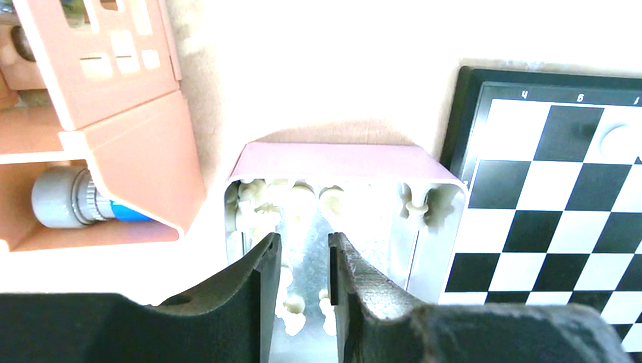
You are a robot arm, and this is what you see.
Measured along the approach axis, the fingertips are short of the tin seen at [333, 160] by 3 centimetres.
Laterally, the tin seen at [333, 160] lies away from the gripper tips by 1 centimetre right.
